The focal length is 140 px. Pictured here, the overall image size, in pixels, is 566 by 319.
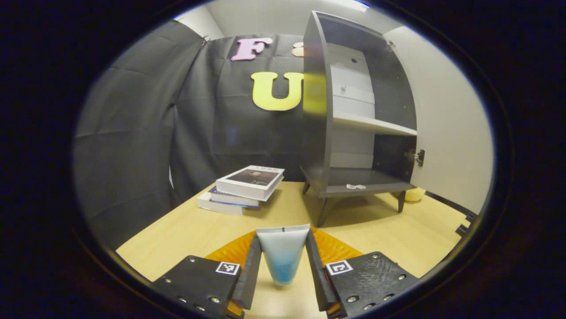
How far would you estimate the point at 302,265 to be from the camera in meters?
0.232

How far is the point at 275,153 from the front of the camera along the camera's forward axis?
2.698 feet

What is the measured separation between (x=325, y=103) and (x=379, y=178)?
381mm

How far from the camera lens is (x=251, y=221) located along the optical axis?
1.381 ft

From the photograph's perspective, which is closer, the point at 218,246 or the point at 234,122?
the point at 218,246

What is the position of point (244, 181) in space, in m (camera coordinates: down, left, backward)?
(0.072, 0.123, -0.446)

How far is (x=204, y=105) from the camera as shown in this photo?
28.93 inches

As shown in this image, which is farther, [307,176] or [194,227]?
[307,176]

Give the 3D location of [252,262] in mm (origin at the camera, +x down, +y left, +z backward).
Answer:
(82, 22, -77)

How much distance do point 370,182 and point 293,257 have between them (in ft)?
1.314

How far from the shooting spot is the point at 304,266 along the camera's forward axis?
0.228 meters

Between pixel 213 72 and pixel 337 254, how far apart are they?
1.135 metres

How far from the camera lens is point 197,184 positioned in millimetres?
792

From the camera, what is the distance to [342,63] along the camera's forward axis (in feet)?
1.822

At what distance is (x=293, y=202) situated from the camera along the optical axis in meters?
0.569

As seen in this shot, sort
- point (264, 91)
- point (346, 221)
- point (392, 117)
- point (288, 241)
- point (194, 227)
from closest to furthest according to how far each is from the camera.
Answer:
point (288, 241)
point (194, 227)
point (346, 221)
point (392, 117)
point (264, 91)

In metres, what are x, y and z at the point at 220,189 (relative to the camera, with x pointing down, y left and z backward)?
(0.105, 0.206, -0.434)

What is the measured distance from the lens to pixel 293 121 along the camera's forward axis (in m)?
0.790

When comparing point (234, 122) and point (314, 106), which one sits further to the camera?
point (234, 122)

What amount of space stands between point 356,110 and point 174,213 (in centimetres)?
95.7

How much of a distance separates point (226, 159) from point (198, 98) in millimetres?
513

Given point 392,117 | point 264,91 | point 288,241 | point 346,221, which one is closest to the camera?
point 288,241

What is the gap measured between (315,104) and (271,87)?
0.500 meters
